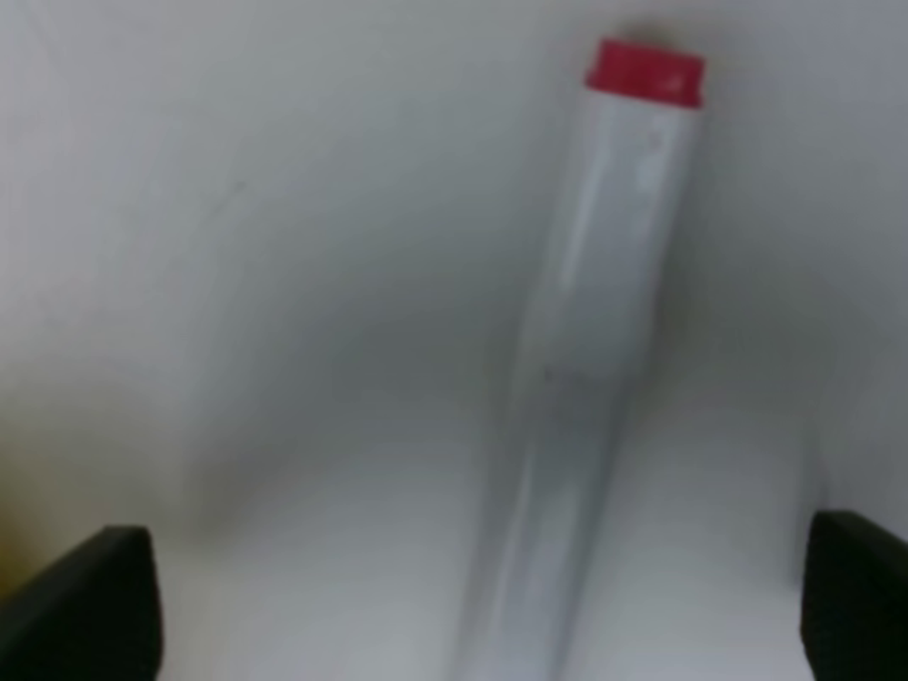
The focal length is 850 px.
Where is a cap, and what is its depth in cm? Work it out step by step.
Position in the image: (663, 77)
Opposite edges: (595, 63), (701, 84)
Apparent span = sqrt((701 - 595)^2 + (84 - 63)^2) = 108 px
Physical span ≈ 1.3 cm
Depth = focal length * physical span / apparent span = 850 * 1.3 / 108 = 10.2 cm
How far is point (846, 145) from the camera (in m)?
0.118
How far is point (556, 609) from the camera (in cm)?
13.9
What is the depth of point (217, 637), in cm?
15.1
